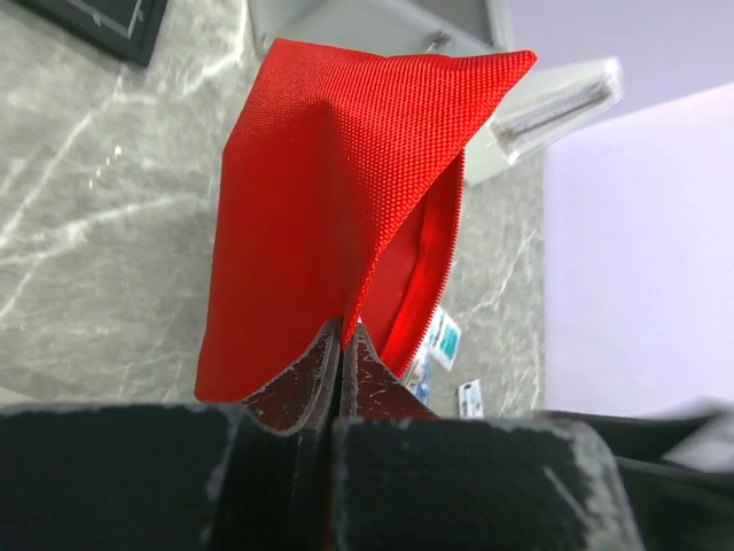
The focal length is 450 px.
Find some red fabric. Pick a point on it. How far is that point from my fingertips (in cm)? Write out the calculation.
Where the fingertips would meet: pixel (347, 331), depth ~ 14.9 cm
Red fabric: pixel (340, 200), depth ~ 13.2 cm
Forward = object depth - fingertip depth = 13.2 - 14.9 = -1.7 cm
Right of the fingertips ~ -0.2 cm
Down from the fingertips ~ -4.1 cm
Total distance = sqrt(forward**2 + right**2 + down**2) = sqrt((-1.7)**2 + (-0.2)**2 + (-4.1)**2) = 4.4 cm
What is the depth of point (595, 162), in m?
0.822
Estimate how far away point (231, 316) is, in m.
0.193
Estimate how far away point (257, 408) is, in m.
0.078
